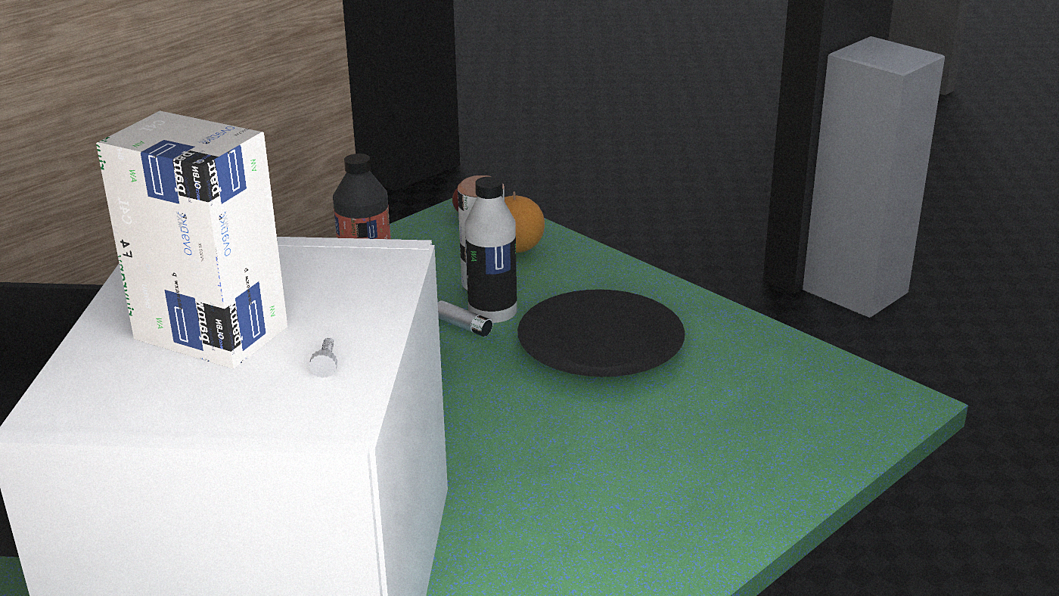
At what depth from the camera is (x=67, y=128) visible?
1635 mm

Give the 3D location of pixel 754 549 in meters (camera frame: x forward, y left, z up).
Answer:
(1.130, -0.197, -0.220)

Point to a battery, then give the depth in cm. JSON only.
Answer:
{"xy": [464, 318], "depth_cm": 144.1}

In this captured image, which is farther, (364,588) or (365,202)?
(365,202)

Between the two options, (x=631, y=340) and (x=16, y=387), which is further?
(x=631, y=340)

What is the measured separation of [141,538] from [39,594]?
9.9 cm

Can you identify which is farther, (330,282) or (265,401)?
(330,282)

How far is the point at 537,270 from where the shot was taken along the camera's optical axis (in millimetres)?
1573

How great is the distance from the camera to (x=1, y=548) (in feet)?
3.038

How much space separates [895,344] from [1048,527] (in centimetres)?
62.7

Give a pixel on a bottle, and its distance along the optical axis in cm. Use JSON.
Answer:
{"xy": [491, 253], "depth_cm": 142.2}

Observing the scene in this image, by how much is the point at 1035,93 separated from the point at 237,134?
12.302ft

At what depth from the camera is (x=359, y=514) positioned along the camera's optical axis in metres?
0.853

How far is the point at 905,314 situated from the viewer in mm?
2946

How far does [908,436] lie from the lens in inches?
50.01

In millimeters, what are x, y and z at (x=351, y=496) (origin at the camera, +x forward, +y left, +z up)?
(846, 117, -130)

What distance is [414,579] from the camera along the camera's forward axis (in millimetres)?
1016

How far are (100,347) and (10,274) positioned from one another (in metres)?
0.789

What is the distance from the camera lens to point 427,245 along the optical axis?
1078 mm
